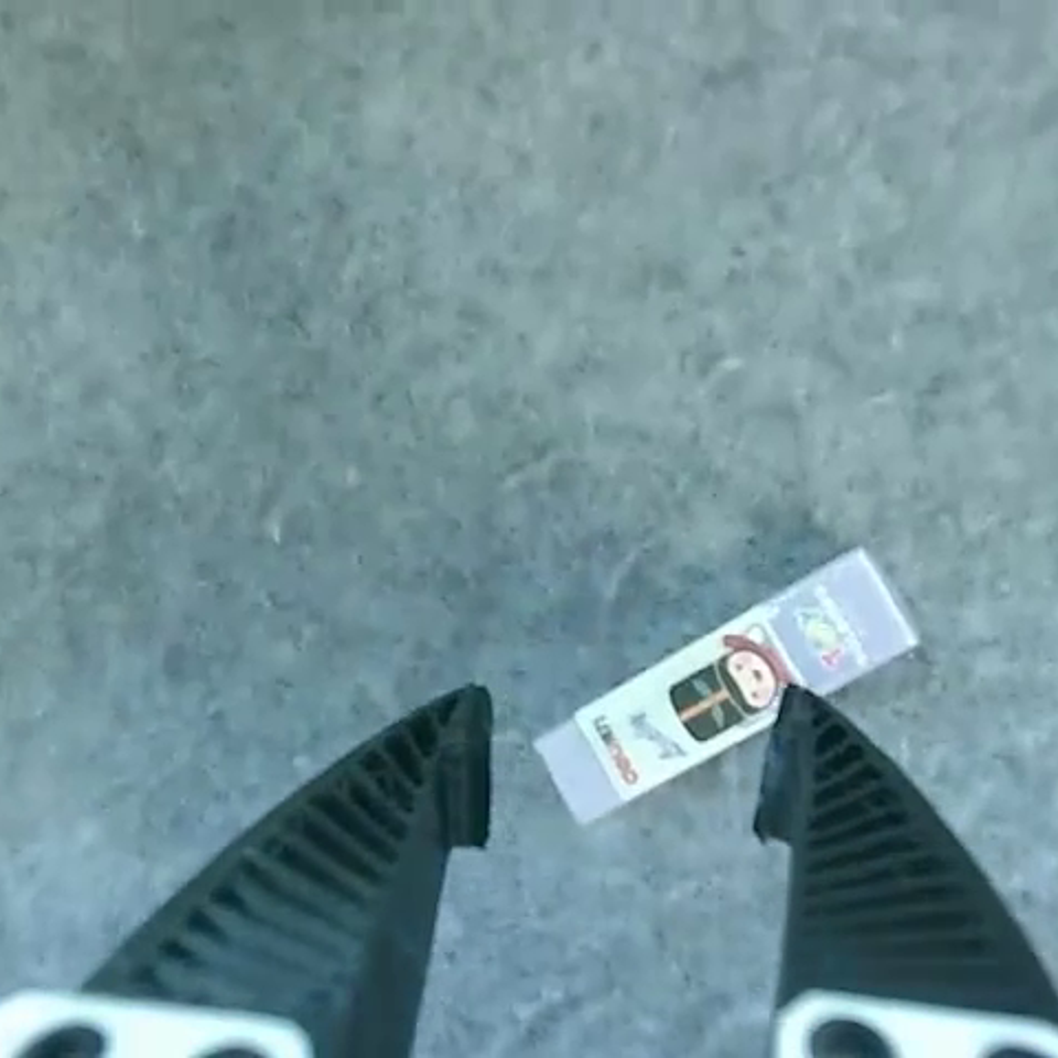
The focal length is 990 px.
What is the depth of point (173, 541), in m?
0.191
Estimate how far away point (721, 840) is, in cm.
16.0
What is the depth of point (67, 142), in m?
0.196
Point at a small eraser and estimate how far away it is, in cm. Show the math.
Position in the image: (836, 627)
Edge pixels: (553, 779), (893, 593)
Size in pixels = sqrt((893 - 553)^2 + (779 - 593)^2) = 388 px
Physical size: about 5.9 cm
Distance from the camera = focal length * physical size / size in pixels = 990 * 5.9 / 388 = 15.1 cm
